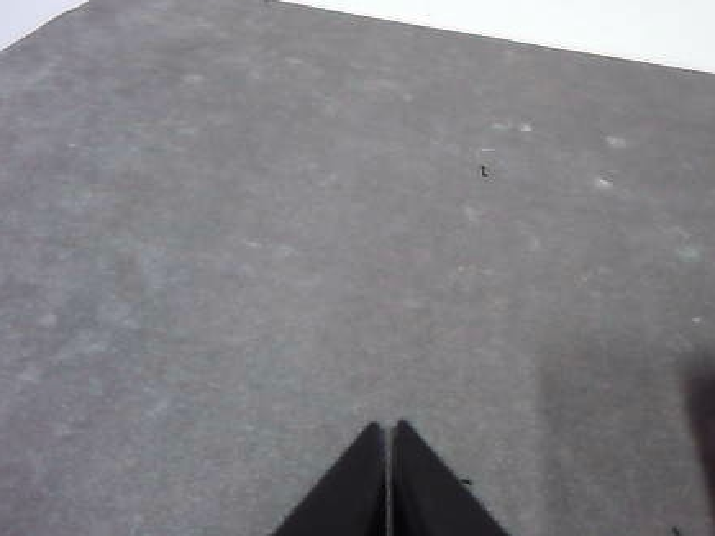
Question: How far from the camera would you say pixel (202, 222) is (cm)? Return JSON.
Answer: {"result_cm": 39.8}

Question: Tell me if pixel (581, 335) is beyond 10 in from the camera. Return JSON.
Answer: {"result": true}

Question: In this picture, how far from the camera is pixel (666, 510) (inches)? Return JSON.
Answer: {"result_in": 10.6}

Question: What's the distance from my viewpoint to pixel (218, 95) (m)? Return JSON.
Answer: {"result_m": 0.533}

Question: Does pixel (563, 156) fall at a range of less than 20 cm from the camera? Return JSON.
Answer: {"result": false}

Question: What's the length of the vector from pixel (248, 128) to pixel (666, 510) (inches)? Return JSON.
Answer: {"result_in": 13.6}

